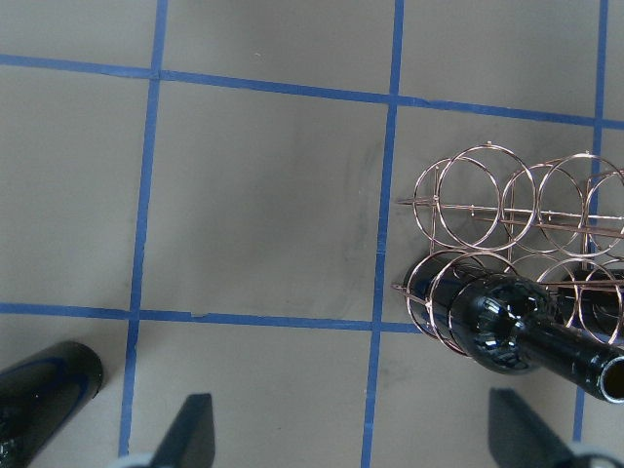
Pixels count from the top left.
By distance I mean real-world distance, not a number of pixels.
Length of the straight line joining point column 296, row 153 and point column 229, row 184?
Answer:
approximately 75 millimeters
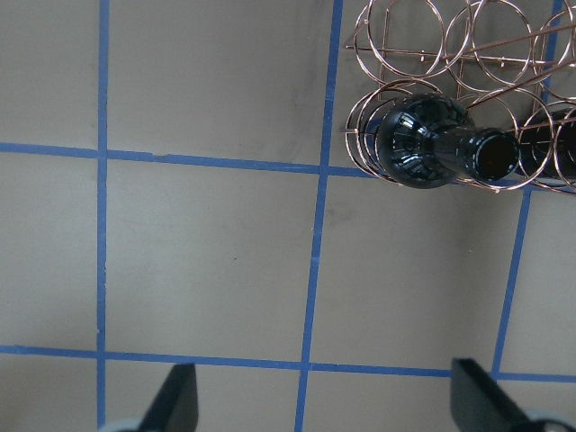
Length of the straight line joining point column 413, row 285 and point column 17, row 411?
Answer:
approximately 508 millimeters
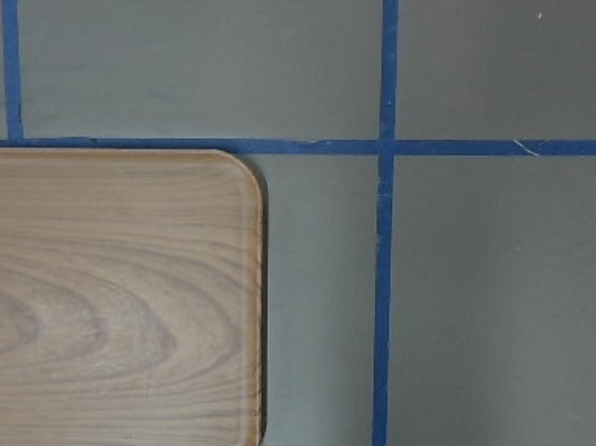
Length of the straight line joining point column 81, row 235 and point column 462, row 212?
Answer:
approximately 252 millimeters
